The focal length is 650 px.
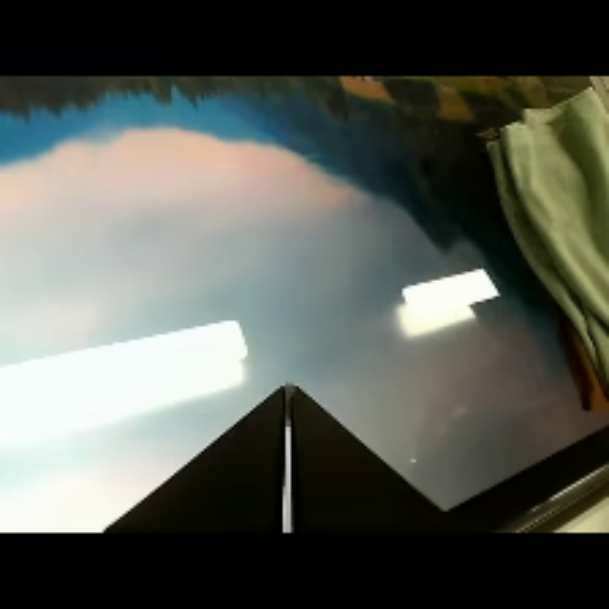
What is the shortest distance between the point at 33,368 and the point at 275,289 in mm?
219

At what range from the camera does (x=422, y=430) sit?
61.2 centimetres

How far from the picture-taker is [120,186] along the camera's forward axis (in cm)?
55.2

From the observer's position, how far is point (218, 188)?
598 millimetres

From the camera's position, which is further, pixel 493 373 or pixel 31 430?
pixel 493 373

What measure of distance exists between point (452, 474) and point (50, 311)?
1.265 ft

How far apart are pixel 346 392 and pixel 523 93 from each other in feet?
1.782

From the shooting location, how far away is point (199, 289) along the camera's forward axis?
553mm

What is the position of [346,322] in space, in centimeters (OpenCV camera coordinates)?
(5.9, 0.7, 61.4)

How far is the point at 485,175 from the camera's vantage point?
78.4cm

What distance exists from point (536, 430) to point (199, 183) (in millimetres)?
426

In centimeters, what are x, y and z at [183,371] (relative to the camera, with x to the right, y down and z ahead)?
(-8.0, 4.5, 52.1)

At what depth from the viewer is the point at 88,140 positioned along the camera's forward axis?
55.2 cm

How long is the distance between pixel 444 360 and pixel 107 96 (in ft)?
1.327

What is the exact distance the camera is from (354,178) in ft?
2.244

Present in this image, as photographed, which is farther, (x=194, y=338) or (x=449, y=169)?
(x=449, y=169)

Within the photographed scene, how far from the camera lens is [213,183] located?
0.597 meters

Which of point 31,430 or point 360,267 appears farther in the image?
point 360,267

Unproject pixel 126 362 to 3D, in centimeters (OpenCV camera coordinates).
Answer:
(-12.1, 3.7, 50.2)

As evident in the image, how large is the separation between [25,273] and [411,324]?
36.2 cm

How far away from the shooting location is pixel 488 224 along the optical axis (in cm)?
75.7
